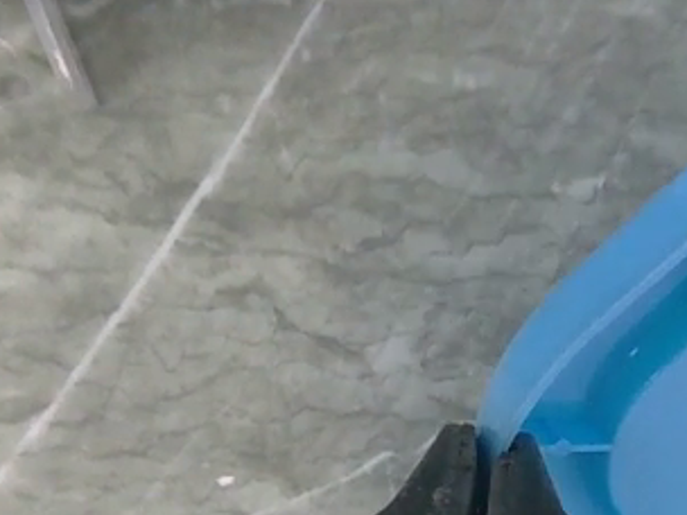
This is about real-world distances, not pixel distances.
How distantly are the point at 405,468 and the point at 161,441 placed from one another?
6.9cm

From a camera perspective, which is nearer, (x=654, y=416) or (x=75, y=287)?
(x=654, y=416)

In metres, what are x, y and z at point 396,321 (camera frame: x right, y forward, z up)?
(0.016, 0.288, -0.019)

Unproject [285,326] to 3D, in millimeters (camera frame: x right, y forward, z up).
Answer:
(-15, 284, -20)

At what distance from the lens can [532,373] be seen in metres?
0.133

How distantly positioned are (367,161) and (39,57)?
89 millimetres

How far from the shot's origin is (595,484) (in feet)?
0.478

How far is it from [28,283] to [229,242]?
52 millimetres

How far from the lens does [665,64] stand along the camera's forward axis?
0.301 m

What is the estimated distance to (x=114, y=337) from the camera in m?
0.278

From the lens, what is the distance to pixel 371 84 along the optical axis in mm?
289

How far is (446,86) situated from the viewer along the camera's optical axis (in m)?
0.292

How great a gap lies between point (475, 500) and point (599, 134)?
208mm

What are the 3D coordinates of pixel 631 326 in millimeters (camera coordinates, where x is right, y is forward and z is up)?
(42, 139, -10)

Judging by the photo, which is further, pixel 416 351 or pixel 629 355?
pixel 416 351

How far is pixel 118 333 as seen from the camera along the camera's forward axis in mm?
278

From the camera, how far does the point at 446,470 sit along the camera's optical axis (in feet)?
0.391

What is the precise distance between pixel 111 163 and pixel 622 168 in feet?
0.486

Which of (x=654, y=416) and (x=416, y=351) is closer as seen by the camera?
(x=654, y=416)

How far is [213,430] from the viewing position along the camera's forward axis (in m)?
0.281

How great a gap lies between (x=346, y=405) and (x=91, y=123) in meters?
0.103
